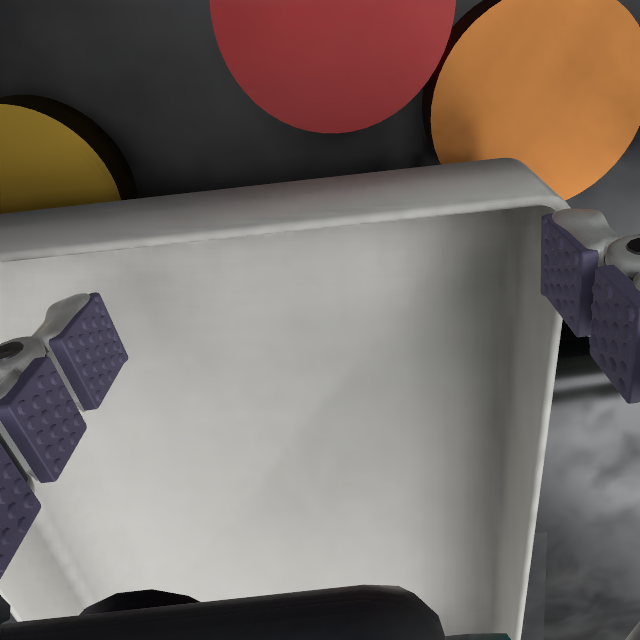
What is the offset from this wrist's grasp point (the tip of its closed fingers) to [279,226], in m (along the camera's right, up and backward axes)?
(-0.010, 0.017, 0.005)

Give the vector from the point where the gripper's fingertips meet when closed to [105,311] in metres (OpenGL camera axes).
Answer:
(-0.058, -0.006, -0.001)

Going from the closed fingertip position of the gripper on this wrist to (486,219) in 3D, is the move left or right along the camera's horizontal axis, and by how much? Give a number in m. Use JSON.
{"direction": "right", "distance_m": 0.055}

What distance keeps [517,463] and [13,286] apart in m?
0.20

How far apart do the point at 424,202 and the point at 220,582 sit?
0.23 m

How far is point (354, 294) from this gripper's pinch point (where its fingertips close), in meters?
0.05

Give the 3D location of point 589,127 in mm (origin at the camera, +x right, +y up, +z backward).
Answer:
(90, 64, -184)

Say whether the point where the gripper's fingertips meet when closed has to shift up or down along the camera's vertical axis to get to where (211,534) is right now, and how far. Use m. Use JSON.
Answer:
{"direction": "down", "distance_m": 0.111}

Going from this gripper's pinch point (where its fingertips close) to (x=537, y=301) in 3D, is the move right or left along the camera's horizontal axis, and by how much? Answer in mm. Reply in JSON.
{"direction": "right", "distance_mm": 68}

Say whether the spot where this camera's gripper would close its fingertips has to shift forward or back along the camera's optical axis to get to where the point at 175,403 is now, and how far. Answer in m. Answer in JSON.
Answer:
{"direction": "forward", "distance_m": 0.075}

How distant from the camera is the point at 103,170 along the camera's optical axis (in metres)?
0.20

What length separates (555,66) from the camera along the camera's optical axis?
0.572 feet

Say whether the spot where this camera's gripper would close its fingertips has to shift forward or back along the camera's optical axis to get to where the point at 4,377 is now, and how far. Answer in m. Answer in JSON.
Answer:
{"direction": "back", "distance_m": 0.028}

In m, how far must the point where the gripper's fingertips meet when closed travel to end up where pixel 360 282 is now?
0.05

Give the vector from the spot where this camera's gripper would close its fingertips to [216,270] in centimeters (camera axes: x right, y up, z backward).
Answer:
(-3.6, 0.9, -4.3)

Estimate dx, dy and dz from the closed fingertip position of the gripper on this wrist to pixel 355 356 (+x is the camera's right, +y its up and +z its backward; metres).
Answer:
(0.014, -0.022, -0.062)

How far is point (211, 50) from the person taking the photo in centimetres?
19.1

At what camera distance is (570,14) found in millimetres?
167

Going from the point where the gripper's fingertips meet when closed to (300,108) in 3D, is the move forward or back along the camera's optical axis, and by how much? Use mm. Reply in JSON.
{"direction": "forward", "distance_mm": 23}

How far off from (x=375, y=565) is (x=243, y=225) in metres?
0.20
